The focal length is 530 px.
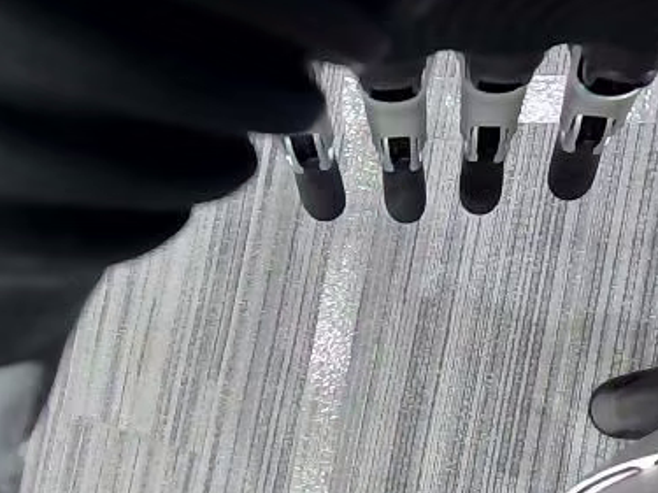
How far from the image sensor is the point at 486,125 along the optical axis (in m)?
0.14

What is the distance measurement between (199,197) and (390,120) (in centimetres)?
7.6

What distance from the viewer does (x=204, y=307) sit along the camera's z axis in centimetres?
73.3

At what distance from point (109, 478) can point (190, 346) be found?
0.23 meters

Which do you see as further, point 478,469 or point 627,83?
point 478,469

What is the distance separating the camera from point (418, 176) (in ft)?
0.55

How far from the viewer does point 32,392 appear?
108 millimetres

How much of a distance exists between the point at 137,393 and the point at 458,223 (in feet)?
1.64

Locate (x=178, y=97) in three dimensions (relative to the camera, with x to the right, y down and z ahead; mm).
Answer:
(-17, -17, 66)

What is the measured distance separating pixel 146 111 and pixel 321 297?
1.981 ft

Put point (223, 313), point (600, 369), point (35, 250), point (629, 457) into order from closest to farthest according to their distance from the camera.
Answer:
point (35, 250) → point (629, 457) → point (600, 369) → point (223, 313)

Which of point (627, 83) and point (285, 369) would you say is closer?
point (627, 83)

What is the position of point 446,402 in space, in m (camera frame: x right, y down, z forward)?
(0.132, 0.176, 0.575)

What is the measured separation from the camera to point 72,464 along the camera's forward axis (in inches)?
31.02

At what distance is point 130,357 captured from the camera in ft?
2.53

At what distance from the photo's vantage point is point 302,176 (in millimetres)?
157

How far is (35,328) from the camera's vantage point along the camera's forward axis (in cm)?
8.4

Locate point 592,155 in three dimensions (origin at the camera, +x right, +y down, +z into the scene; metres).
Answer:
(0.074, -0.026, 0.144)

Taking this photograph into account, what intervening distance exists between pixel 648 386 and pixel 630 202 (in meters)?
0.19

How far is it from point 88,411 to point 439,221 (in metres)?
0.57

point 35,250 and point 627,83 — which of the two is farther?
point 627,83

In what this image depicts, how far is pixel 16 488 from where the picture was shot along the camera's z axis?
130 mm

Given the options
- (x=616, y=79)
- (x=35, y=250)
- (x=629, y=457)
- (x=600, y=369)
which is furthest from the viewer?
(x=600, y=369)
